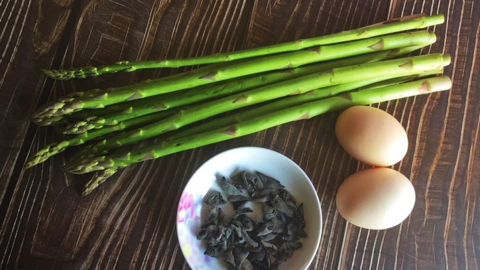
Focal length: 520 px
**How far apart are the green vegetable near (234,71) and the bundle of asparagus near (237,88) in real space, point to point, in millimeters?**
Straight line: 13 mm.

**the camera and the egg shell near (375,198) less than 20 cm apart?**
No

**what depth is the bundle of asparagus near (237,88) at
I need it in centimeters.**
37.6 cm or so.

